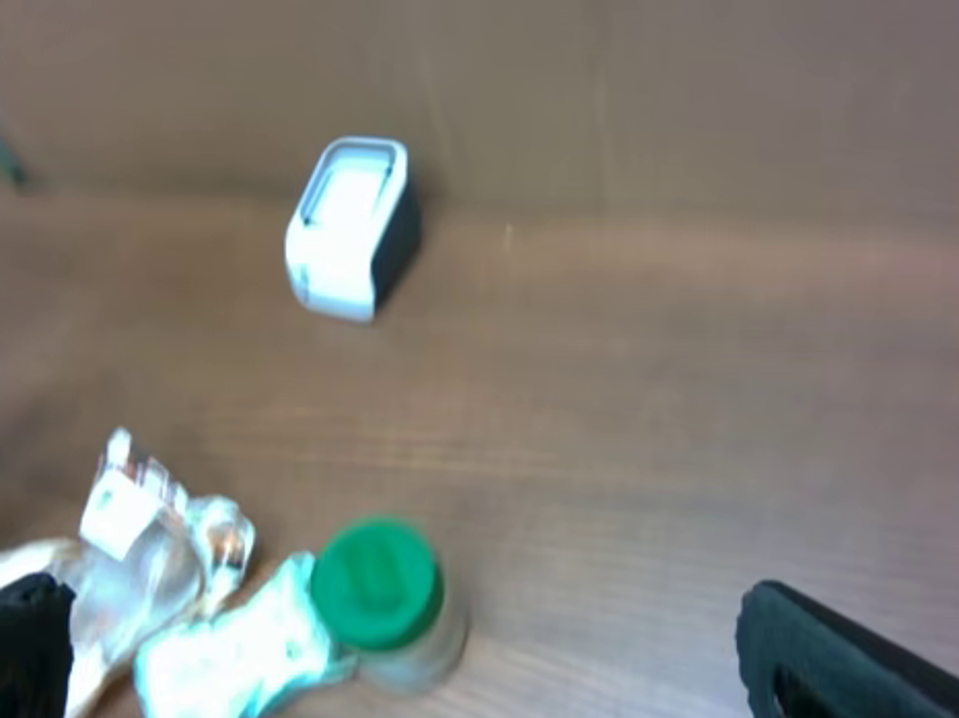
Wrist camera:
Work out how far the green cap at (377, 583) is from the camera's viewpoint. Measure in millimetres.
About 332 mm from the camera.
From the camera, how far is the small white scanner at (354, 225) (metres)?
Estimated at 0.556 m.
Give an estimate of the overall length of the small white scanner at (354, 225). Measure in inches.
That's around 6.5 in.
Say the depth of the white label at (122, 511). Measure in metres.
Somewhere near 0.444 m.
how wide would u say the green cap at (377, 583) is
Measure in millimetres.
About 64 mm, judging by the image.
